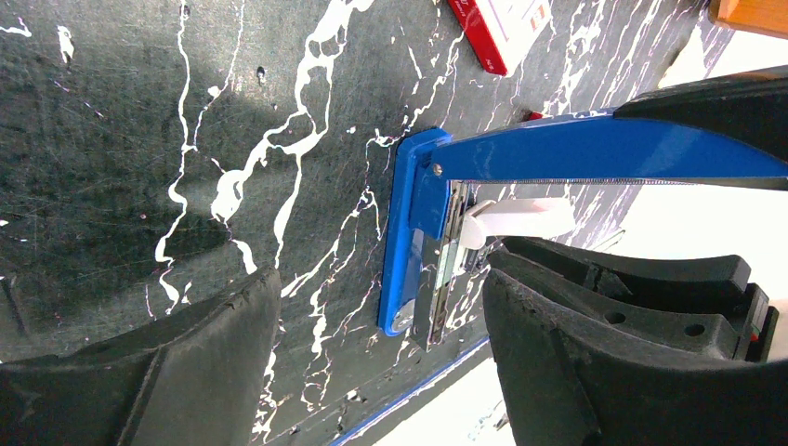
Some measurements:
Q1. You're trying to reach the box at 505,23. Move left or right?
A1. right

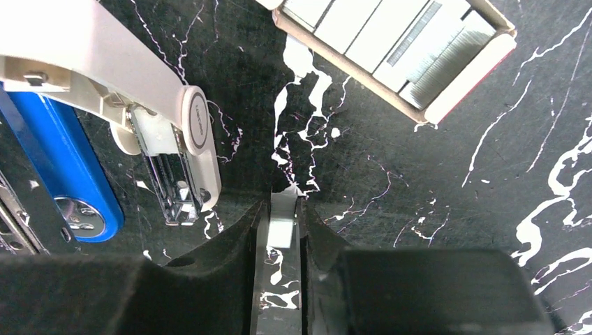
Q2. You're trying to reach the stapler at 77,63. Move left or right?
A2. left

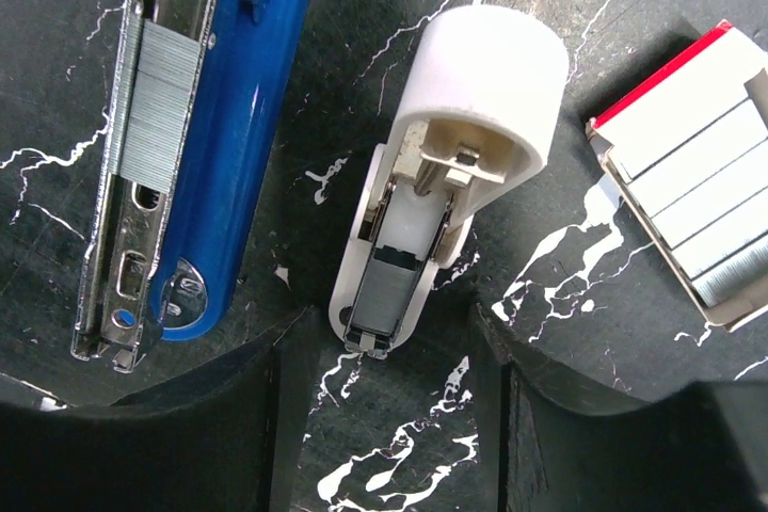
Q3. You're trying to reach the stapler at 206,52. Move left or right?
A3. left

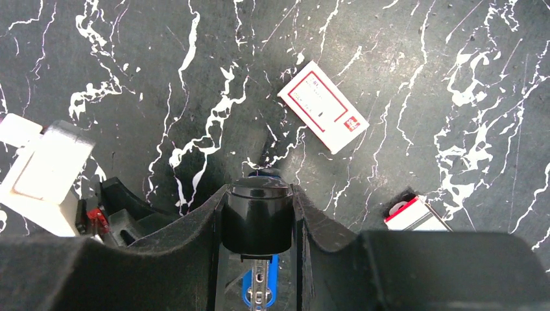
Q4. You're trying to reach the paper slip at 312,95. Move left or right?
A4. right

